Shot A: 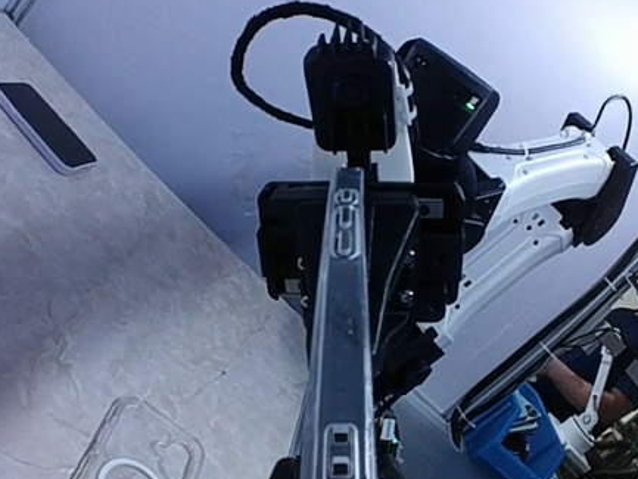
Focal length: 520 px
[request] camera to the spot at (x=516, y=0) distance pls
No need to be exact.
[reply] ~66 centimetres
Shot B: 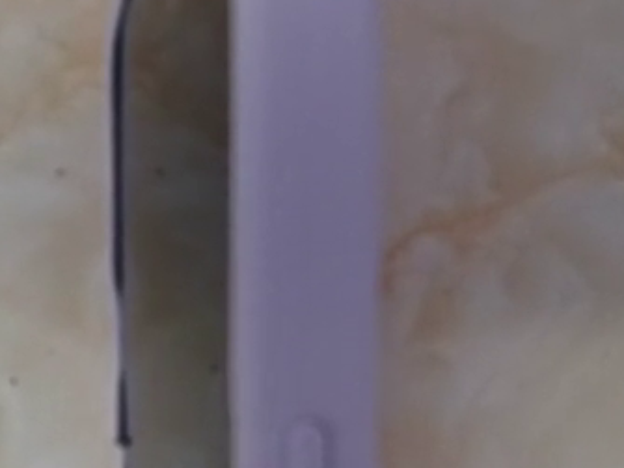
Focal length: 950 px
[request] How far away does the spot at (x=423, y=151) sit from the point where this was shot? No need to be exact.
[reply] ~15 centimetres
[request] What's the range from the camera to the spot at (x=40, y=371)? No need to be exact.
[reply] ~14 centimetres
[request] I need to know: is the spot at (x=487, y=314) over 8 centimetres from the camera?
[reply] yes
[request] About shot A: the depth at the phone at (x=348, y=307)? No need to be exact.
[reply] ~10 centimetres
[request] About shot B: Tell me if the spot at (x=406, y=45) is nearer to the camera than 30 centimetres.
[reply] yes
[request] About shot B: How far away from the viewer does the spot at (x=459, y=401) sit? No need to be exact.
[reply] ~15 centimetres
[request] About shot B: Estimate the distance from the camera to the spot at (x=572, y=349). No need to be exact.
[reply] ~15 centimetres
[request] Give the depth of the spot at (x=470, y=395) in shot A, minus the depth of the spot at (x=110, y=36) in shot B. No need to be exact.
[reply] 69 centimetres
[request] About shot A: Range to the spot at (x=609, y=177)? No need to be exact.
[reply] ~47 centimetres
